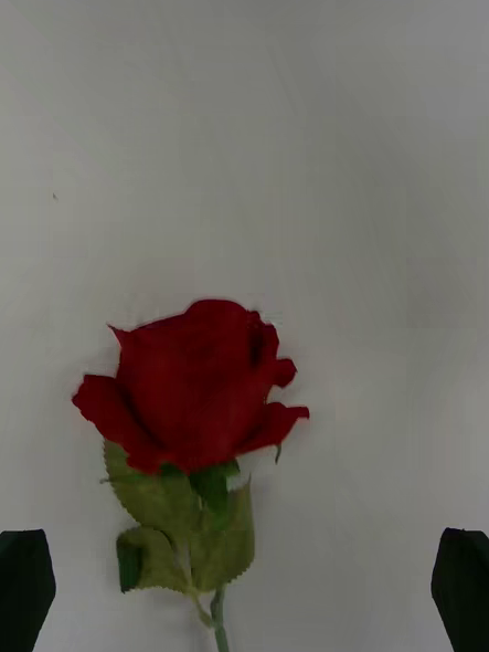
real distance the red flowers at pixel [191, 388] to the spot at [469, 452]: 19.8 cm
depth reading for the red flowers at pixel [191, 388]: 15.4 cm
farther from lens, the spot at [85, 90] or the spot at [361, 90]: the spot at [361, 90]
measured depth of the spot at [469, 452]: 26.2 cm
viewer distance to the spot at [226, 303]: 19.9 cm
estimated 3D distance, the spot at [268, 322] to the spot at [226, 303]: 3.4 cm
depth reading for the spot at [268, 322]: 22.6 cm
